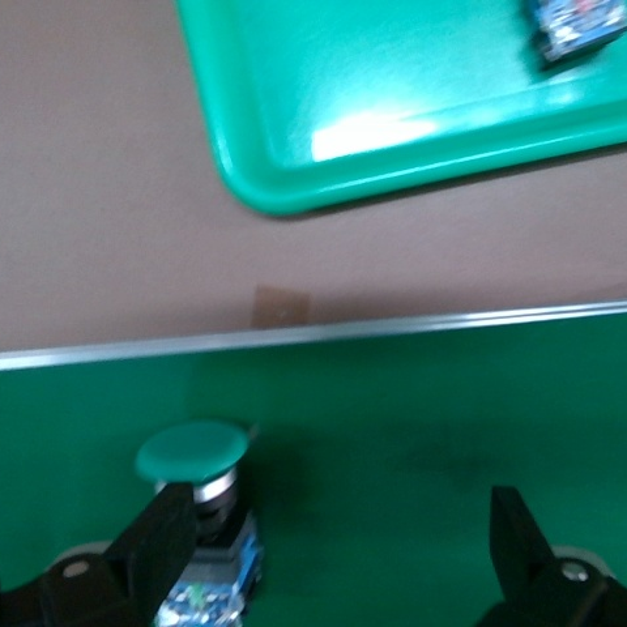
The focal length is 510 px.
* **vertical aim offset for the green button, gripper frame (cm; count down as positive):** -0.7
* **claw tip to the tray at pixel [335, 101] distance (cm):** 18.5
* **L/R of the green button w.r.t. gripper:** left
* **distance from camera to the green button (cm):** 18.6
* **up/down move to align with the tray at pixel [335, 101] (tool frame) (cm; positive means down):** -15.4
